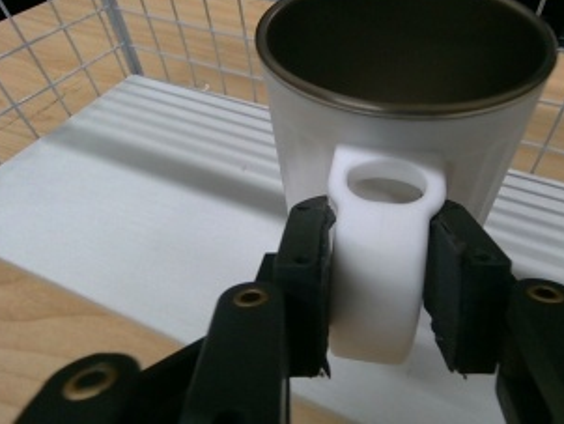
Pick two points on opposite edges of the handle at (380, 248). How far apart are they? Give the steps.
Actual span ≈ 4.5 cm
Opposite edges: (369, 359), (390, 153)
Apparent span = √((390 − 369)² + (359 − 153)²) = 207 px
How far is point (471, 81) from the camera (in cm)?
15.2
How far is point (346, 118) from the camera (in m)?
0.083
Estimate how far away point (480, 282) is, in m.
0.068
